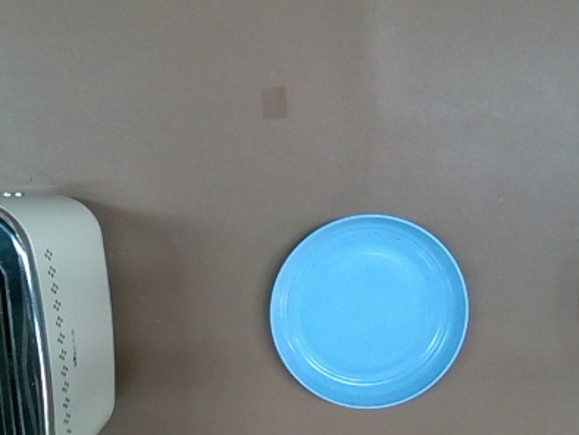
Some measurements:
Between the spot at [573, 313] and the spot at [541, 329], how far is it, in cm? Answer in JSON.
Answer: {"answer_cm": 4}
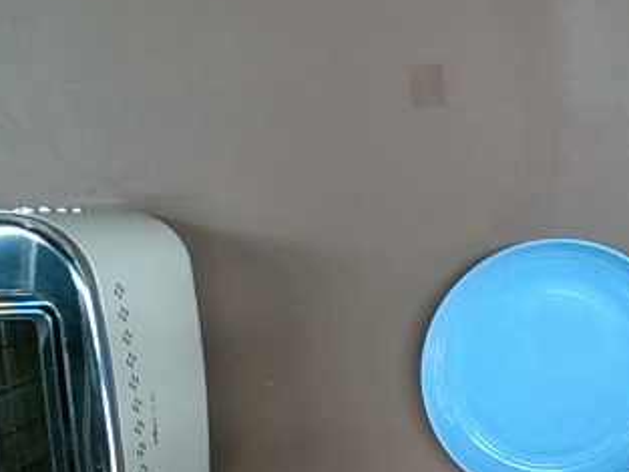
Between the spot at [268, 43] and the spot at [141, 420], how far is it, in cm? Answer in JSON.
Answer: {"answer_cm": 28}
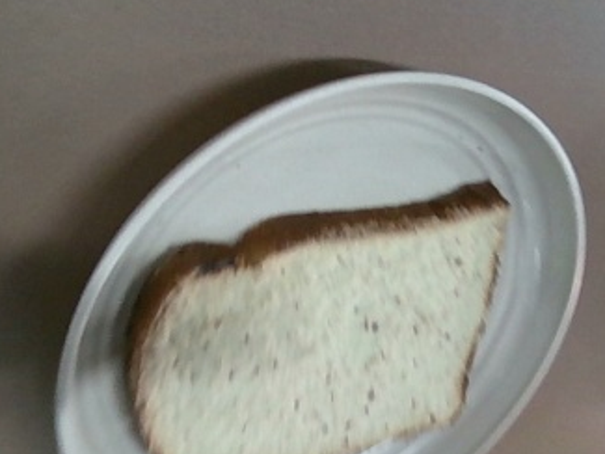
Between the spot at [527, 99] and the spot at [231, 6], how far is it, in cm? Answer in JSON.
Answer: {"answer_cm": 12}
